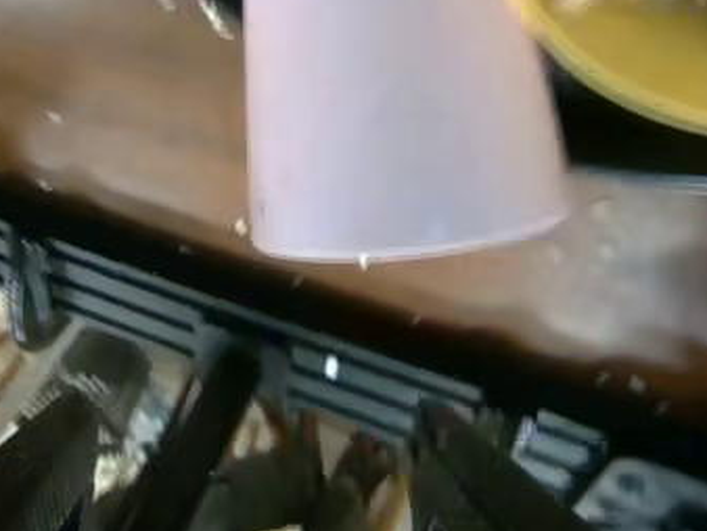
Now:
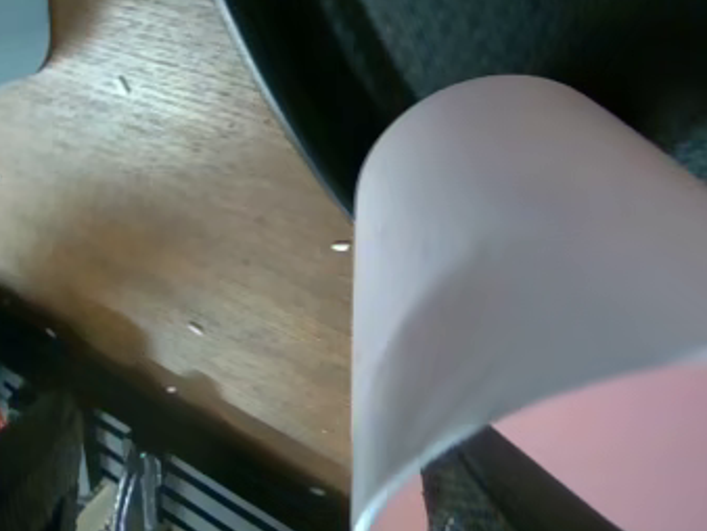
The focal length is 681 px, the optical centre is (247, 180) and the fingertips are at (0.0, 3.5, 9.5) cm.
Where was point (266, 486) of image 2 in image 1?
[143, 252]
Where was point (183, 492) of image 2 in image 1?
[70, 275]
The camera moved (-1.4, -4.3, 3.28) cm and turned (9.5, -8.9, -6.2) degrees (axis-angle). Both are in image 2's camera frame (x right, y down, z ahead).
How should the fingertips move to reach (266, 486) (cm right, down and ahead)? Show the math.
Match in image 1: (143, 252)
Lens distortion: small
Corrected for the turn = (143, 252) rotated by (-9.5, 8.9, 6.2) degrees = (235, 361)
Disparity in y = 361 - 486 = -125 px
Pixels from centre = 361 - 180 = 181 px
Depth = (focal length × move down - pixels from centre × move ahead) / disparity = (681 × (-4.3) - 181 × 3.28) / (-125) = (-2928.3 - 593.68) / (-125) = -3521.98 / (-125) = 28.2 cm
Right of the camera = (x - centre x) × depth / focal length = (266 - 247) × 28.2 / 681 = 0.8 cm
Down from the camera = (y - centre y) × depth / focal length = (486 - 180) × 28.2 / 681 = 12.7 cm
From the fingertips = (right, down, depth) - fingertips = (0.8, 12.7, 28.2) - (0.0, 3.5, 9.5) = (0.8, 9.2, 18.7) cm
Between the fingers? no
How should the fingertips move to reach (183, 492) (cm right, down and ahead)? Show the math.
Match in image 1: (70, 275)
Lens distortion: small
Corrected for the turn = (70, 275) rotated by (-9.5, 8.9, 6.2) degrees = (160, 375)
Disparity in y = 375 - 492 = -117 px
Pixels from centre = 375 - 180 = 195 px
Depth = (focal length × move down - pixels from centre × move ahead) / disparity = (681 × (-4.3) - 195 × 3.28) / (-117) = (-2928.3 - 639.6) / (-117) = -3567.9 / (-117) = 30.5 cm
Right of the camera = (x - centre x) × depth / focal length = (183 - 247) × 30.5 / 681 = -2.9 cm
Down from the camera = (y - centre y) × depth / focal length = (492 - 180) × 30.5 / 681 = 14.0 cm
From the fingertips = (right, down, depth) - fingertips = (-2.9, 14.0, 30.5) - (0.0, 3.5, 9.5) = (-2.9, 10.5, 21.0) cm
Between the fingers? no
